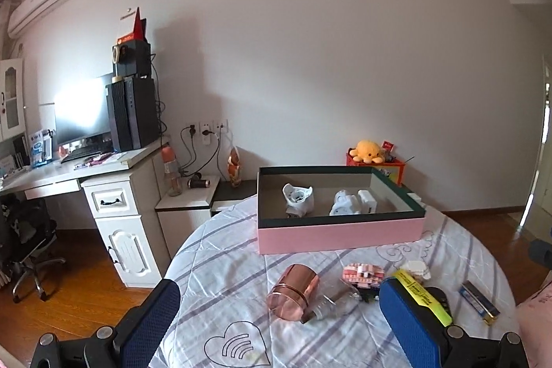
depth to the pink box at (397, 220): 14 inches
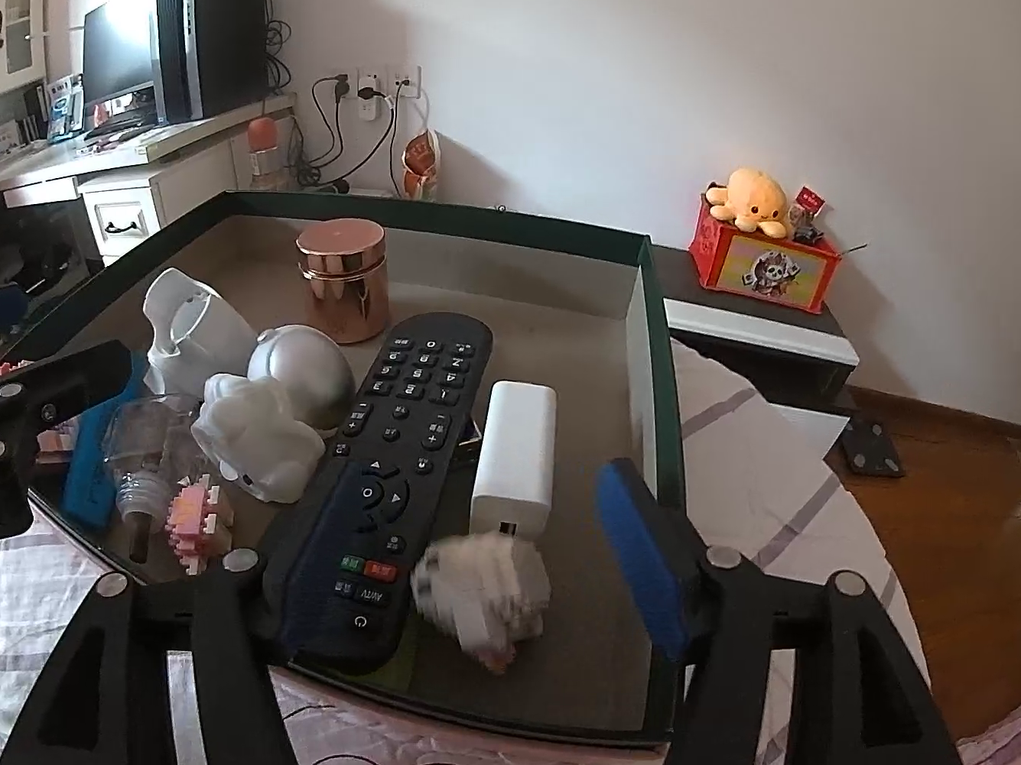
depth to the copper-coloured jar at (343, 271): 9 inches
